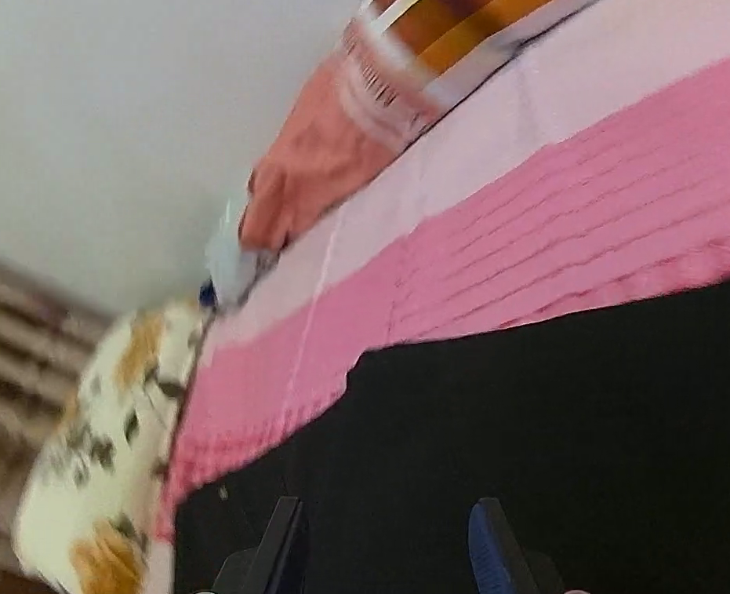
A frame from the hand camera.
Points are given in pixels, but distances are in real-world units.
distance between the point at (241, 267) and the point at (279, 555)	65.2 cm.
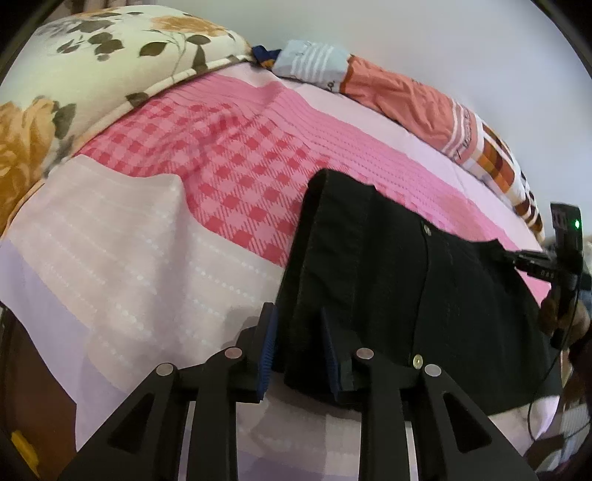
distance between the point at (230, 70) and the point at (102, 223)	38.3 cm.
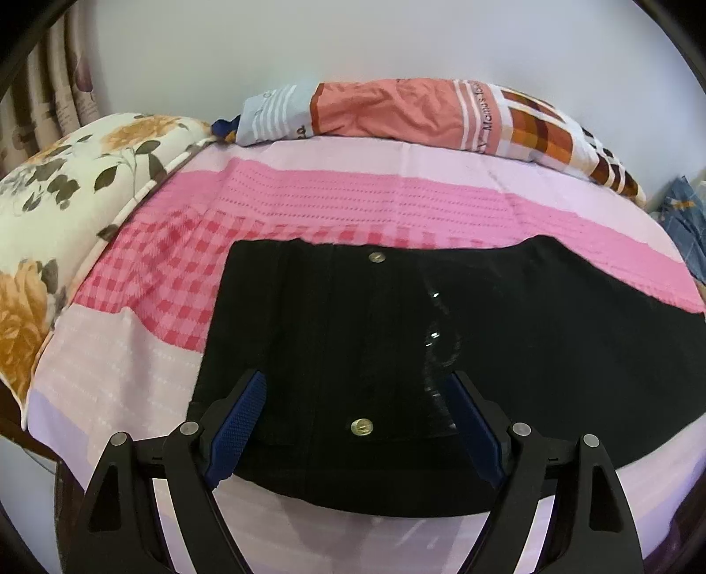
distance between the point at (267, 442) and the point at (282, 508)	4.5 cm.
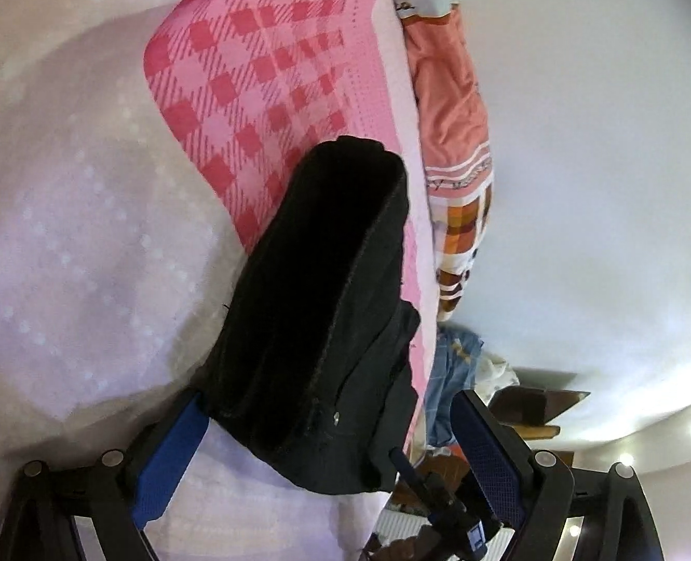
distance between the point at (84, 384) and the point at (542, 380)	200.5 cm.
